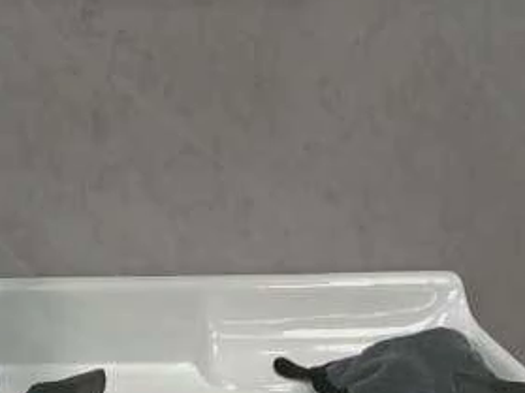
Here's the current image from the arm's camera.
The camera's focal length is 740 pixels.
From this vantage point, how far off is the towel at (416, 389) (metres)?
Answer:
0.454
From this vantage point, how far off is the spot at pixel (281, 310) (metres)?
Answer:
0.602
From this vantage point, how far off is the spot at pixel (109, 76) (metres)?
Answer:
0.590
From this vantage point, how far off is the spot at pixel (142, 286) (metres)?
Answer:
0.597
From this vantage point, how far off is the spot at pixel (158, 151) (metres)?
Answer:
0.605
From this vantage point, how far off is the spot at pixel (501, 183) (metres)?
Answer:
0.643
